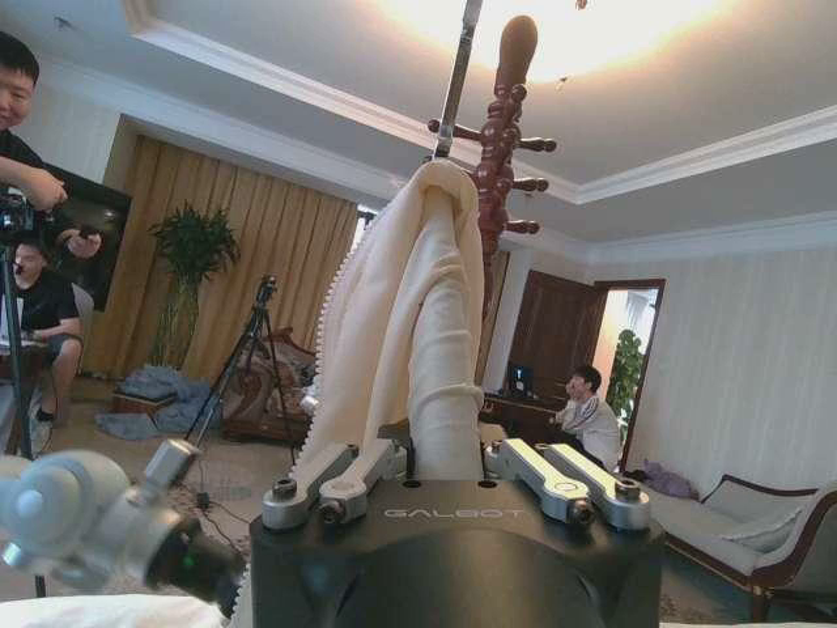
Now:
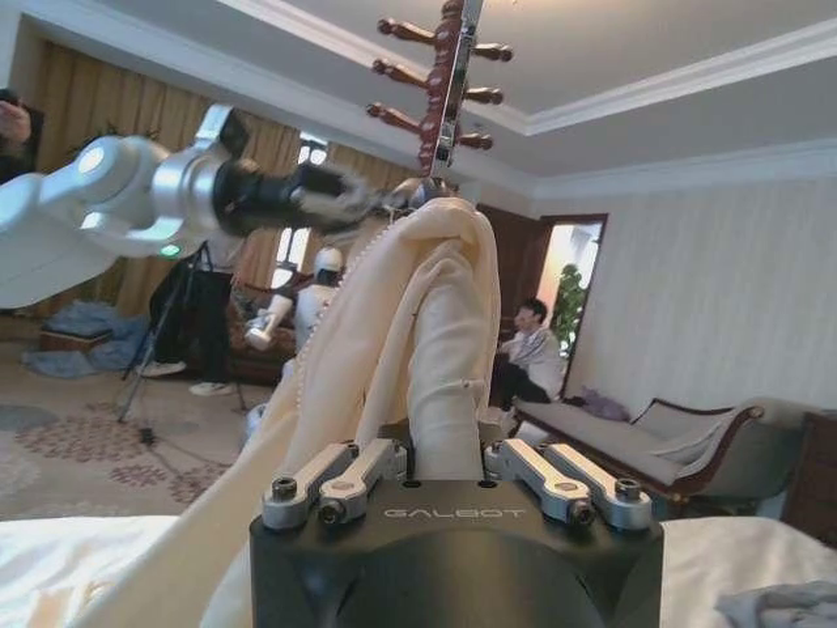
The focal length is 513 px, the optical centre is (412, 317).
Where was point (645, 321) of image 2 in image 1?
[710, 390]
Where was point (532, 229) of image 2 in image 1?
[586, 295]
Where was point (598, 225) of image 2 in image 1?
[655, 290]
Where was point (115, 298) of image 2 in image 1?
[181, 363]
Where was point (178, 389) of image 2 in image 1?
[234, 453]
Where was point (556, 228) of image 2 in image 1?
[611, 293]
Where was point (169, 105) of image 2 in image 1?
[239, 184]
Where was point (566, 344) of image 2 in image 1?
[625, 413]
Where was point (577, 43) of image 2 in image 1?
[624, 118]
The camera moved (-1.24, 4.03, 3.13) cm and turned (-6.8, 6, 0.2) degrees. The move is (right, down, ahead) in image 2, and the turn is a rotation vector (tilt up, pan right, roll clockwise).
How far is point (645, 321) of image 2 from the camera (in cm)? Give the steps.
Match in image 1: (710, 390)
Lens distortion: small
With the camera's turn undone = (710, 390) rotated by (6.8, -6, -0.2) degrees = (640, 326)
Disparity in x = 640 - 645 = -5 px, too small to triangulate
Depth by eye ≈ 398.7 cm
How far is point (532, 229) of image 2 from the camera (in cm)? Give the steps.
Match in image 1: (586, 295)
Lens distortion: small
With the camera's turn undone = (586, 295) rotated by (6.8, -6, -0.2) degrees = (529, 234)
Disparity in y = 234 - 229 = 5 px, too small to triangulate
Depth by eye ≈ 520.6 cm
